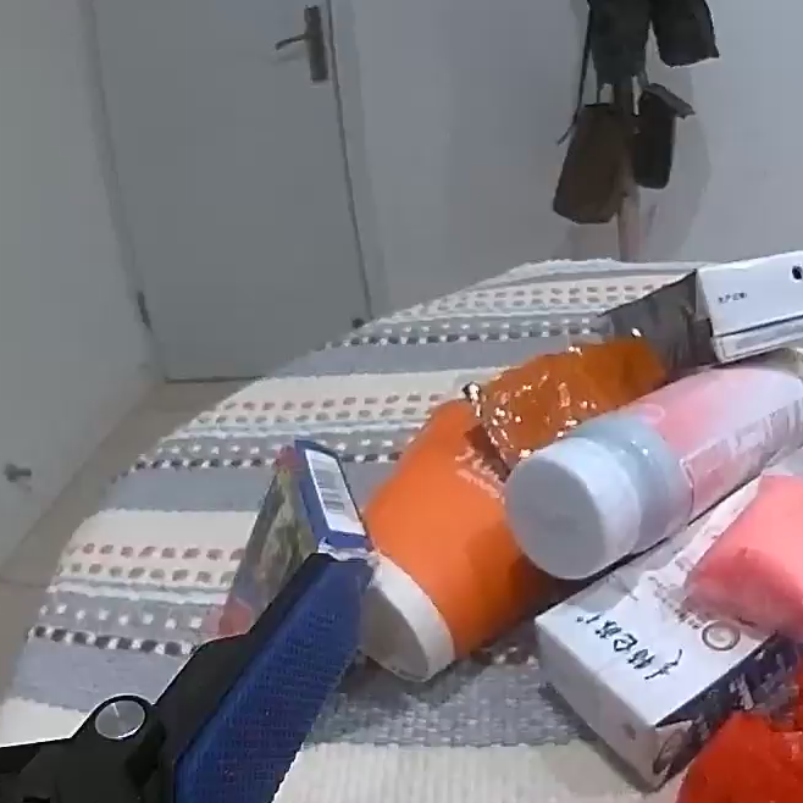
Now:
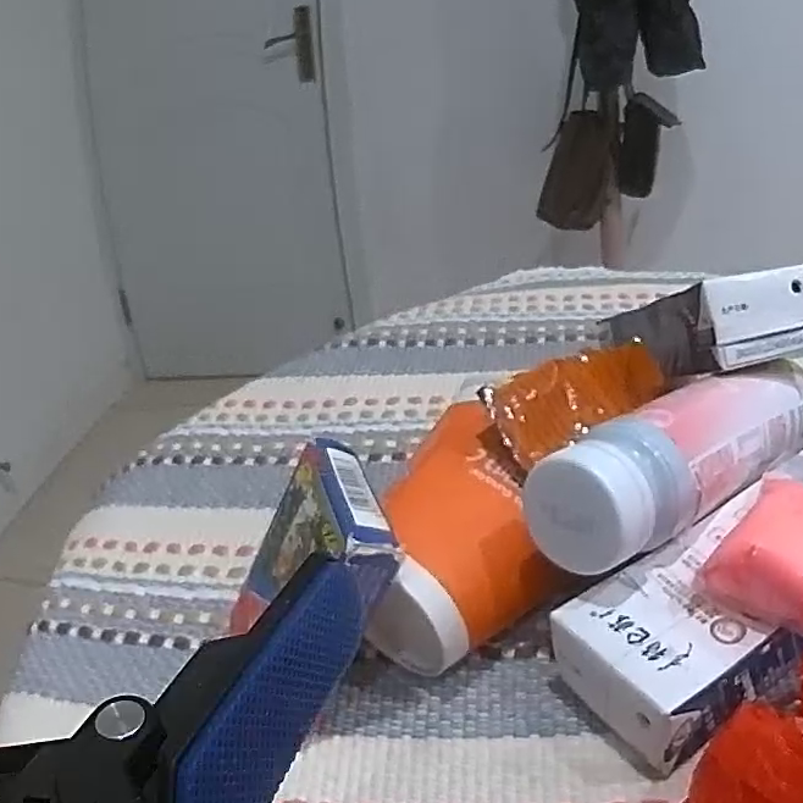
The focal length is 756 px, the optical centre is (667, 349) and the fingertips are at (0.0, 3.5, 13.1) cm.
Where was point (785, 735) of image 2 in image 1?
[774, 751]
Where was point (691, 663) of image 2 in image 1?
[680, 671]
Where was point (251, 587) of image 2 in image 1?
[236, 591]
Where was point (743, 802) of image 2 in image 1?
out of view
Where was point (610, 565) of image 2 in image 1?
[596, 568]
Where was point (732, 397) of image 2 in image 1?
[730, 390]
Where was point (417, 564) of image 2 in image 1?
[397, 568]
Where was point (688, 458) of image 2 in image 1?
[680, 455]
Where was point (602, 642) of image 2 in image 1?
[587, 650]
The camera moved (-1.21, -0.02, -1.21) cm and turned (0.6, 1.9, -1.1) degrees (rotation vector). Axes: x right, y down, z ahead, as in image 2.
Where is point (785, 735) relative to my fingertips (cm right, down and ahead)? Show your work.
Match in image 1: (774, 751)
Lens distortion: large, but it has little effect on this depth
Without the rotation = (774, 751) rotated by (-0.6, -1.9, 1.1) degrees = (741, 761)
Disparity in x = 741 − 785 = -44 px
Pixels from centre = 741 − 667 = 74 px
Depth = (focal length × move right − pixels from centre × move ahead) ÷ disparity = (756 × (-1.21) − 74 × (-1.21)) ÷ (-44) = (-914.76 − (-89.54)) ÷ (-44) = -825.22 ÷ (-44) = 18.8 cm
Right of the camera ≈ 3.3 cm
Down from the camera ≈ 10.7 cm
Offset = (right, down, depth) − fingertips = (3.3, 10.7, 18.8) − (0.0, 3.5, 13.1) = (3.3, 7.2, 5.7) cm
If I closed now, would that point be between the fingertips? no
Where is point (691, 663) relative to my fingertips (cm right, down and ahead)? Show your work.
Match in image 1: (680, 671)
Lens distortion: large, but it has little effect on this depth
Without the rotation = (680, 671) rotated by (-0.6, -1.9, 1.1) degrees = (649, 680)
Disparity in x = 649 − 691 = -42 px
Pixels from centre = 649 − 667 = -18 px
Depth = (focal length × move right − pixels from centre × move ahead) ÷ disparity = (756 × (-1.21) − (-18) × (-1.21)) ÷ (-42) = (-914.76 − 21.78) ÷ (-42) = -936.54 ÷ (-42) = 22.3 cm
Right of the camera ≈ 0.7 cm
Down from the camera ≈ 9.9 cm
Offset = (right, down, depth) − fingertips = (0.7, 9.9, 22.3) − (0.0, 3.5, 13.1) = (0.7, 6.4, 9.2) cm
If I closed now, would that point be between the fingertips? no
